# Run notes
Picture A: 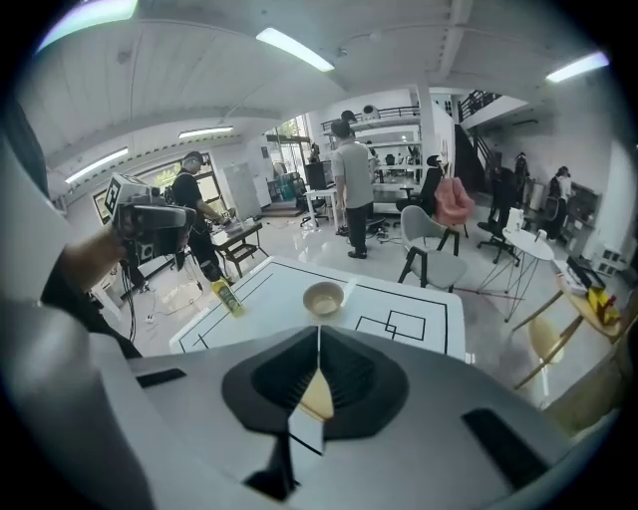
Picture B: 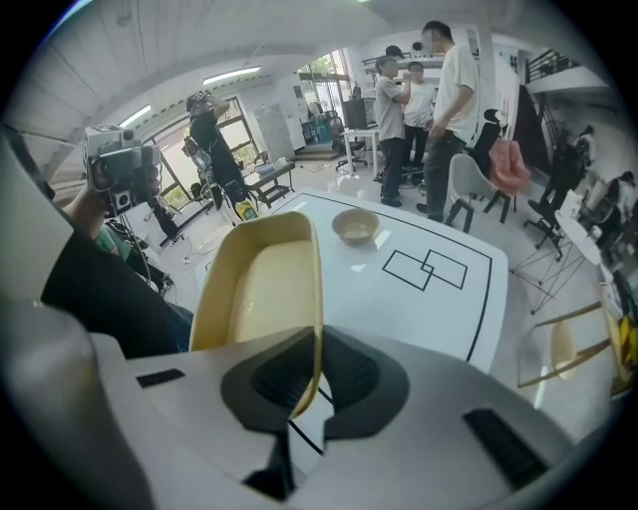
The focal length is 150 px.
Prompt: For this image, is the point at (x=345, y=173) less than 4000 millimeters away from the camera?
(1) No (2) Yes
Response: 2

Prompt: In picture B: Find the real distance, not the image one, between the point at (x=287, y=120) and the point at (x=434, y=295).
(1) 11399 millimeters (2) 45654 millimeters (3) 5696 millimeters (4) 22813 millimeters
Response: 3

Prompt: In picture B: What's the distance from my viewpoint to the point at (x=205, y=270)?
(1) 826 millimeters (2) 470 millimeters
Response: 2

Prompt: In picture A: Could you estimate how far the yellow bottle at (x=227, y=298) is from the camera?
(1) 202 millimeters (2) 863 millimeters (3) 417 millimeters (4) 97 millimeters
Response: 3

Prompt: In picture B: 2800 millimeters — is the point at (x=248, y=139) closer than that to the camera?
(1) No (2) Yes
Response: 1

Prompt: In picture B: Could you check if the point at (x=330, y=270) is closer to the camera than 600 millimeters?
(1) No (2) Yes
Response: 2

